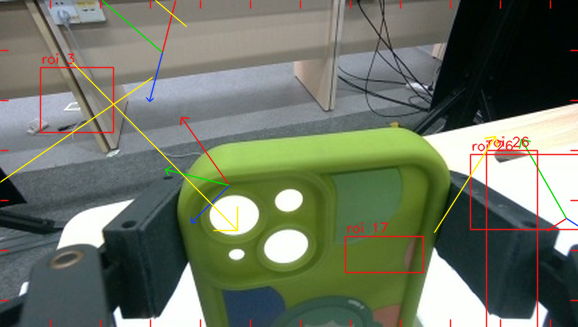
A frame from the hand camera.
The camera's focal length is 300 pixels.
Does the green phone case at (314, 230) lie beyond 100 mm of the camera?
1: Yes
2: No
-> 2
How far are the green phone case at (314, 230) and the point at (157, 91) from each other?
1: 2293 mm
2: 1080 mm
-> 1
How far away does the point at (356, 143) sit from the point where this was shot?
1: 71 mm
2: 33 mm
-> 1
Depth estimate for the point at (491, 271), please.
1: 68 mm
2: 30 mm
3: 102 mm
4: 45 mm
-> 1
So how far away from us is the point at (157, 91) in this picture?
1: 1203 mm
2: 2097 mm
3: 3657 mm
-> 2
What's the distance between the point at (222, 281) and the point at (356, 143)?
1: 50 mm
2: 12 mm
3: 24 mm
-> 1
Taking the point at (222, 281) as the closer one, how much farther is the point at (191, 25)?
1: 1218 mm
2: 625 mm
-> 1
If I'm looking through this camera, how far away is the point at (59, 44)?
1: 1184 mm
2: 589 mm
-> 1
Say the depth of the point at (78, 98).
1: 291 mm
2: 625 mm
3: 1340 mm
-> 3
